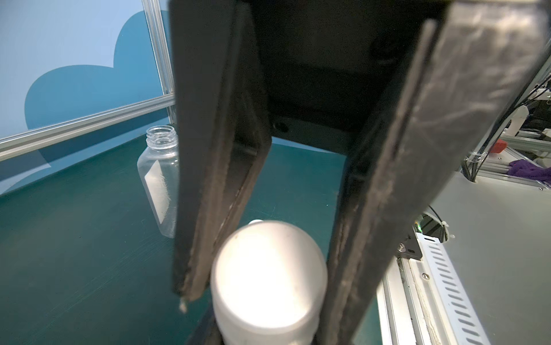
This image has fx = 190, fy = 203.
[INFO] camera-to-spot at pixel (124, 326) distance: 21.6 cm
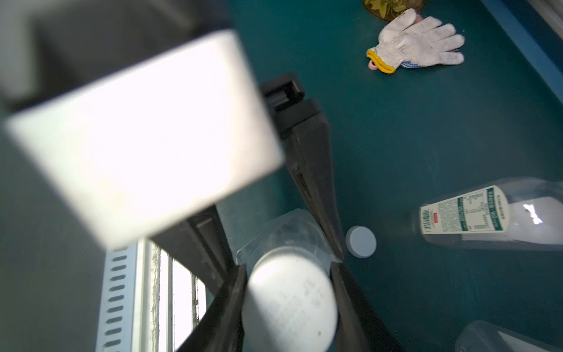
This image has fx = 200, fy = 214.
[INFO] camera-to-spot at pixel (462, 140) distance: 35.8 cm
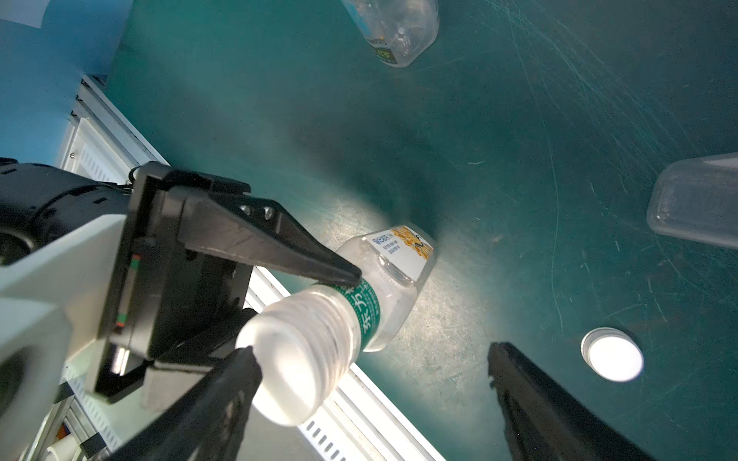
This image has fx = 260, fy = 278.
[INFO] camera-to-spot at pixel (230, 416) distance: 8.1 cm
